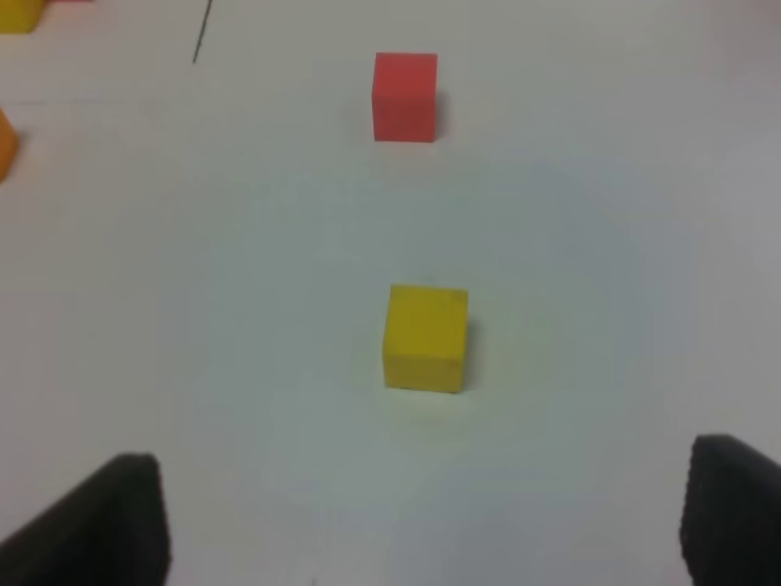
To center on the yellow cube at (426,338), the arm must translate right.
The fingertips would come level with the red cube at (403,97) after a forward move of 0.380 metres.
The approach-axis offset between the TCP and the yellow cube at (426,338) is 0.227 metres.
